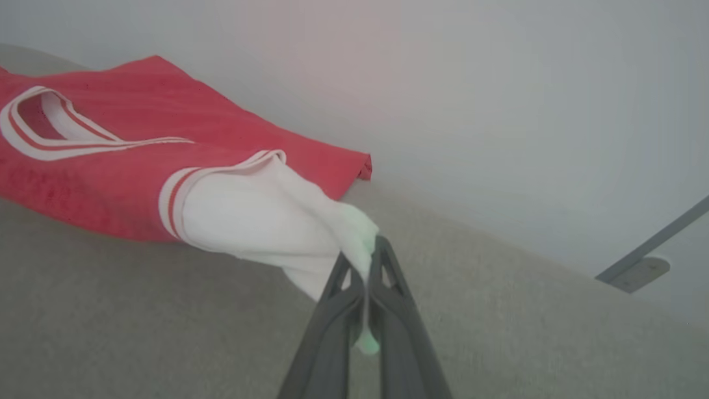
What depth does the camera see point x=322, y=19 at in m? No need to be exact. Reply in plain English.
The camera is separated from point x=322, y=19 by 0.35 meters.
Give me the depth of point x=587, y=210. (Unit: m) No need to be exact. Reply in plain English.
From the viewpoint of this photo, point x=587, y=210 is 0.41 meters away.
the depth at point x=472, y=1 in m? No need to be exact. Reply in plain English.
The depth of point x=472, y=1 is 0.29 meters.
